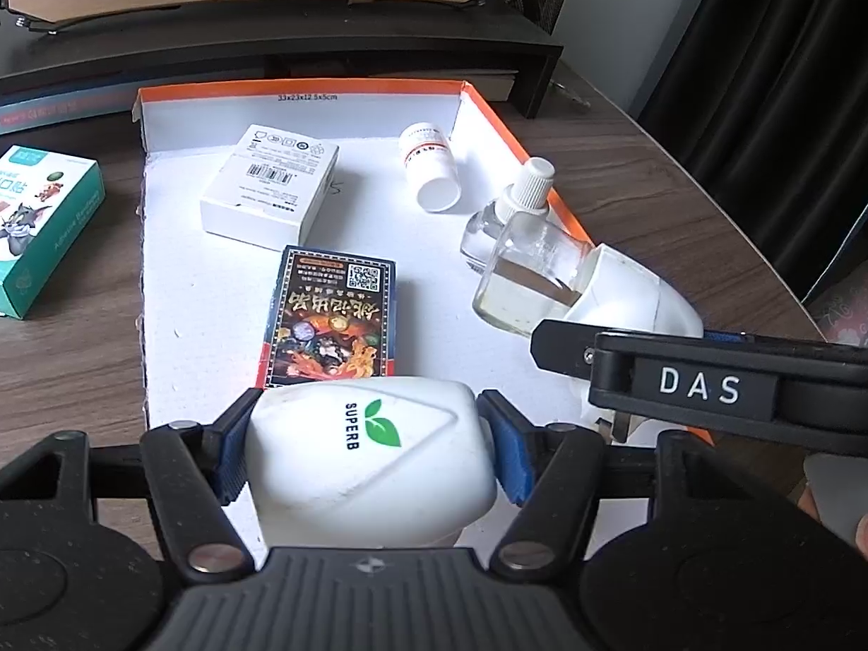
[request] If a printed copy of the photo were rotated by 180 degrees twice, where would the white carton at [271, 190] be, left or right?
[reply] left
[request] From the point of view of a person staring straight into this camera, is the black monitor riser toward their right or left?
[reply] right
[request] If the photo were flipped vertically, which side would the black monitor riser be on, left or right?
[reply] left
